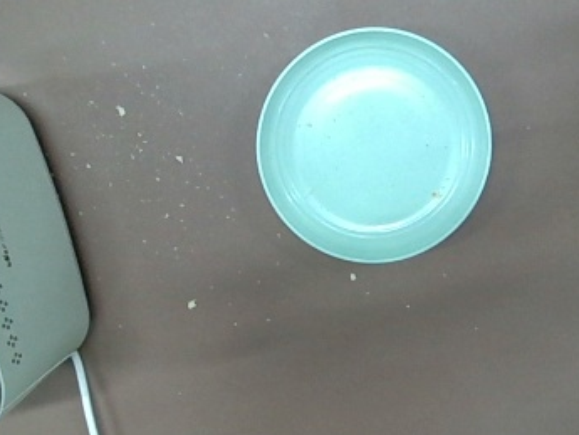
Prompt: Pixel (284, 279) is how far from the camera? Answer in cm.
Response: 59.5 centimeters

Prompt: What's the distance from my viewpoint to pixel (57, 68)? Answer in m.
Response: 0.577 meters

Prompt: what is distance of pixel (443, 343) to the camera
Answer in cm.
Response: 59.3 centimeters

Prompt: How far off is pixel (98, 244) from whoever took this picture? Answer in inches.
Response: 23.8 inches

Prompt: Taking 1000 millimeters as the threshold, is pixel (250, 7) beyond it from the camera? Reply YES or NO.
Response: NO

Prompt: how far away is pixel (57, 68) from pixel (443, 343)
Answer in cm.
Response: 42.2 centimeters

